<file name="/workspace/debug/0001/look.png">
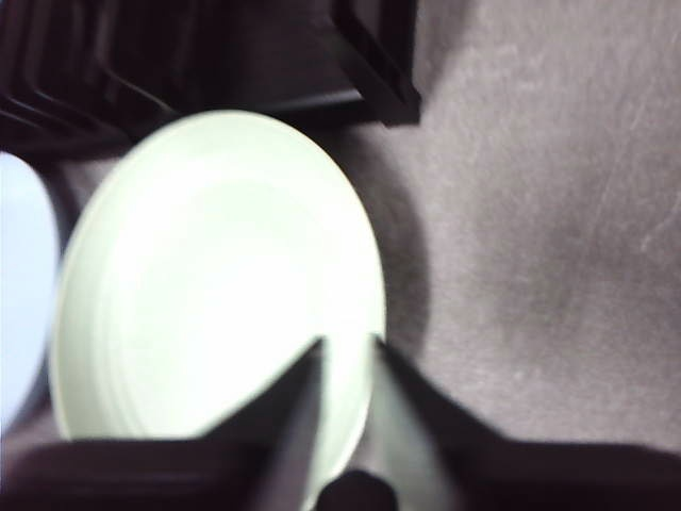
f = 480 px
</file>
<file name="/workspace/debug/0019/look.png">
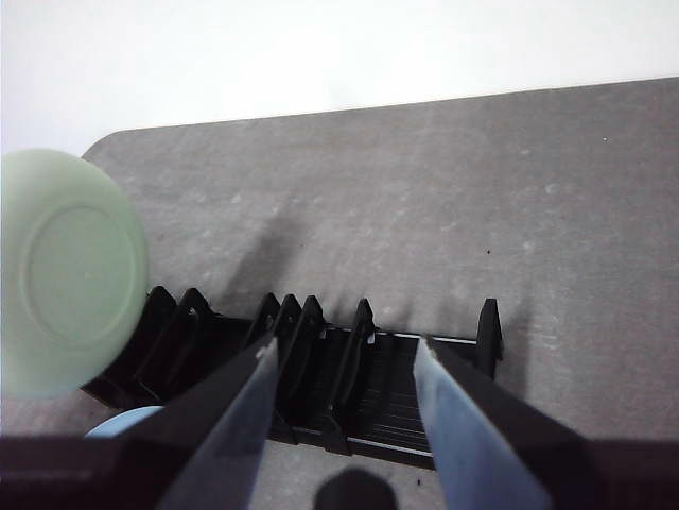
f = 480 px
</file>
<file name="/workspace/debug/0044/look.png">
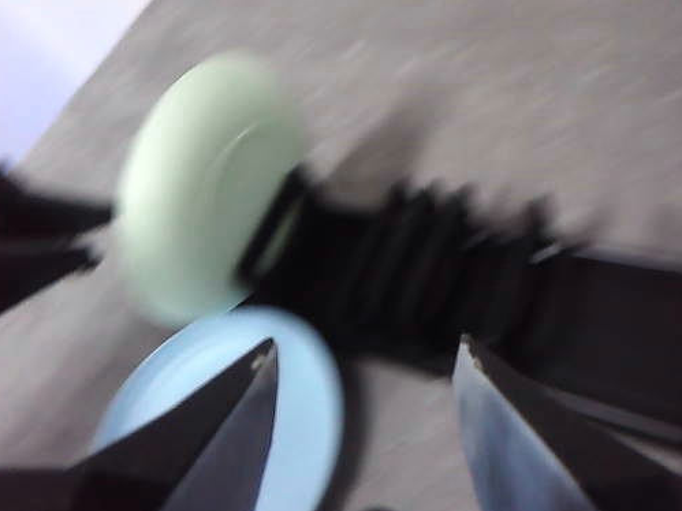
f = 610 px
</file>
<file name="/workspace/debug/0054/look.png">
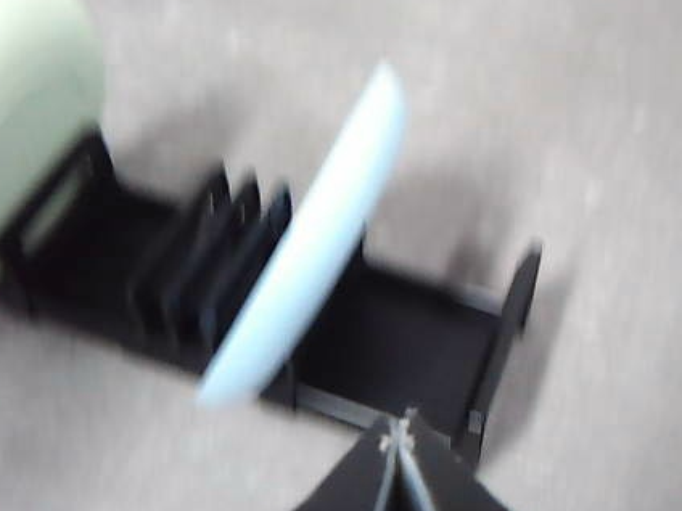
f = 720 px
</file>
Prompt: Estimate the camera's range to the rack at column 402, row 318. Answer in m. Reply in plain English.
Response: The rack at column 402, row 318 appears at a camera distance of 0.472 m.

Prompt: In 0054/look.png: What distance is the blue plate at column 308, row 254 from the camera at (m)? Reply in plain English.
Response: Relative to the camera, the blue plate at column 308, row 254 sits at a depth of 0.300 m.

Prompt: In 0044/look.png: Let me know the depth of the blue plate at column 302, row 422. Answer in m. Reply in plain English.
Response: The distance between the lens and the blue plate at column 302, row 422 is 0.433 m.

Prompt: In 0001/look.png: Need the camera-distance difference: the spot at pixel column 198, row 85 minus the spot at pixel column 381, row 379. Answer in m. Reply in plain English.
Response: The depth offset of the spot at pixel column 198, row 85 relative to the spot at pixel column 381, row 379 is 0.151 m.

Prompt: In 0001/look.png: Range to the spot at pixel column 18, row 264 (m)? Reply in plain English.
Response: The image puts the spot at pixel column 18, row 264 at a depth of 0.339 m.

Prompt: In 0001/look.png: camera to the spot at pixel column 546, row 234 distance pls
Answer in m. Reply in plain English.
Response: Along the camera's viewing axis, the spot at pixel column 546, row 234 is 0.183 m out.

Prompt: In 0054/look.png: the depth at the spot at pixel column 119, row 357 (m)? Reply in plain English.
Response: The spot at pixel column 119, row 357 has a depth from the camera of 0.480 m.

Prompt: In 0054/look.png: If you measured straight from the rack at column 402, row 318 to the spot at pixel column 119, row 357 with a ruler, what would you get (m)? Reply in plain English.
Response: As the crow flies, the rack at column 402, row 318 to the spot at pixel column 119, row 357 is 0.185 m.

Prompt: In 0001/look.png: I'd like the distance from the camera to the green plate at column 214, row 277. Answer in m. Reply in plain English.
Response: The green plate at column 214, row 277 has a depth from the camera of 0.241 m.

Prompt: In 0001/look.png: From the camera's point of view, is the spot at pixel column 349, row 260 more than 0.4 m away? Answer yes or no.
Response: no

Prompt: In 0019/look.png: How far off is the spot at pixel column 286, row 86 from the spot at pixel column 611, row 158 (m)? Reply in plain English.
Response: The straight-line distance between the spot at pixel column 611, row 158 and the spot at pixel column 286, row 86 is 0.488 m.

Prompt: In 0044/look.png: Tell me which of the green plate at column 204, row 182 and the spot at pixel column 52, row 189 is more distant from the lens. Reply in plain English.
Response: Checking the green plate at column 204, row 182 against the spot at pixel column 52, row 189, the farther from the camera turns out to be the spot at pixel column 52, row 189.

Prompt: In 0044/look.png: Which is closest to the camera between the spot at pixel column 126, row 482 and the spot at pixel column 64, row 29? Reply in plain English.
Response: Of the spot at pixel column 64, row 29 and the spot at pixel column 126, row 482, the one nearer the lens is the spot at pixel column 126, row 482.

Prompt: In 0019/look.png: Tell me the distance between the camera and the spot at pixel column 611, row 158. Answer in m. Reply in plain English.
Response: The z-distance from the camera to the spot at pixel column 611, row 158 is 0.534 m.

